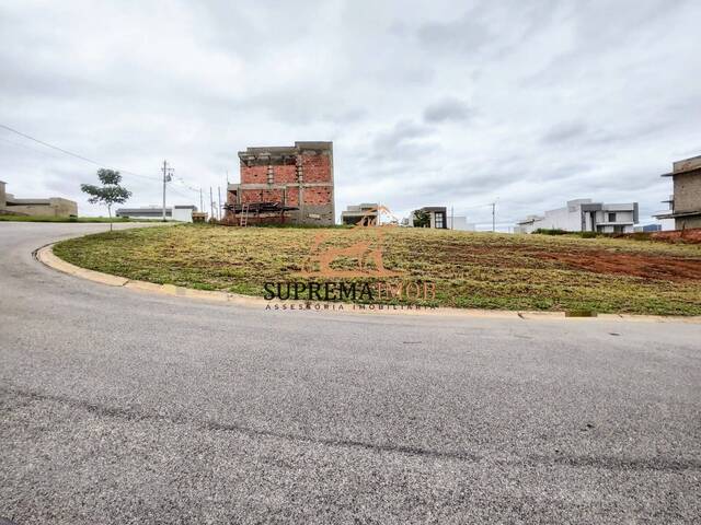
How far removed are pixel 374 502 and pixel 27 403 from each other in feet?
8.10

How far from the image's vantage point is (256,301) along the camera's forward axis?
6645 mm

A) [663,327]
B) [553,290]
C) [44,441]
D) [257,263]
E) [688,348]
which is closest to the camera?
[44,441]

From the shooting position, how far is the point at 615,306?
7172 mm

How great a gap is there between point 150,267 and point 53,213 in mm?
55877

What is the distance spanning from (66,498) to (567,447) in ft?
8.76

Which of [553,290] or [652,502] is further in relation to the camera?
[553,290]

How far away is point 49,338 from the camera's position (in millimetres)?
3762

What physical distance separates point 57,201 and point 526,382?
67.8m

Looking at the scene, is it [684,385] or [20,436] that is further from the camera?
[684,385]

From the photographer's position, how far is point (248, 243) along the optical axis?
13445 millimetres

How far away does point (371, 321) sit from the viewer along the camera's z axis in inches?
219

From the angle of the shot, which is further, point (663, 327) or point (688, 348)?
point (663, 327)

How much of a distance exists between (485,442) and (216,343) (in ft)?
9.60

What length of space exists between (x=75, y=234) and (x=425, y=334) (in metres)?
15.5

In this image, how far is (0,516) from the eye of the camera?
1.47 metres

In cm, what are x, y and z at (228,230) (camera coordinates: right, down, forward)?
(-649, -172, 1844)

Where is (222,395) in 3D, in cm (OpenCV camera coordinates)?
(-96, 101, 262)

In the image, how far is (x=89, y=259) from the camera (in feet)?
29.4

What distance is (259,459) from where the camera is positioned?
6.23ft

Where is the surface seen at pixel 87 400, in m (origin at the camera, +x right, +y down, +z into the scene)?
(-1.86, 0.98, 2.45)

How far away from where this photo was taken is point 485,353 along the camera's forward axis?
389 centimetres

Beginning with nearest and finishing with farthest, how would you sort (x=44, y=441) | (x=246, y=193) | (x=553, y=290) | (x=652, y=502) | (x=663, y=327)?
1. (x=652, y=502)
2. (x=44, y=441)
3. (x=663, y=327)
4. (x=553, y=290)
5. (x=246, y=193)
